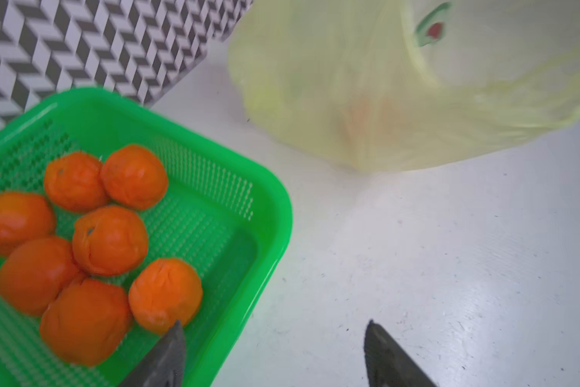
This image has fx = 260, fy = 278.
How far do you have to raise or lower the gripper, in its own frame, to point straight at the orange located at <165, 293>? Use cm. The up/down offset of the orange located at <165, 293> from the tool axis, in the end effector's frame, is 11.8 centimetres down.
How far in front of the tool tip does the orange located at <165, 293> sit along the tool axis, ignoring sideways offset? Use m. It's 0.116 metres.
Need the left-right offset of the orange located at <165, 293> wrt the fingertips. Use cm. 9.2 centimetres left to line up with the orange located at <165, 293>.
